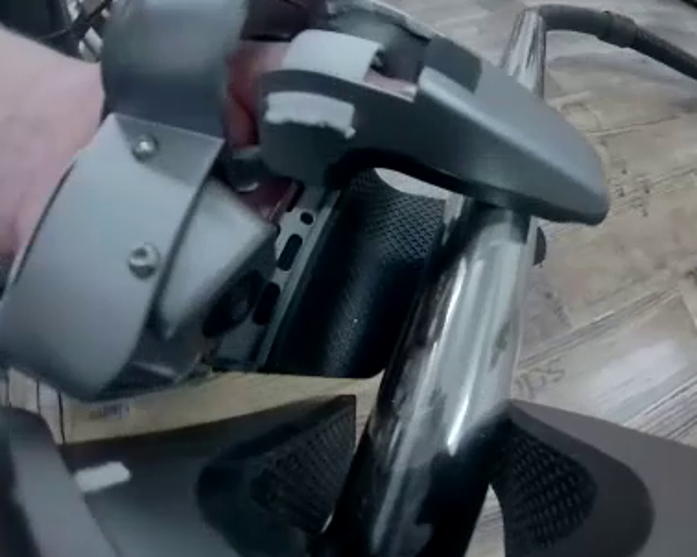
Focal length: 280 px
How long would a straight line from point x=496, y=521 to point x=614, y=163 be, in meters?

0.403 meters

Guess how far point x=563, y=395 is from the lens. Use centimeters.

18.1 centimeters

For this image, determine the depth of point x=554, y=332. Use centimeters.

19.9 centimeters

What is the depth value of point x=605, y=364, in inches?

6.7 inches

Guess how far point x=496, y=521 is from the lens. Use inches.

6.8 inches

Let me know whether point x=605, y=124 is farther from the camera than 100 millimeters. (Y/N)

Y

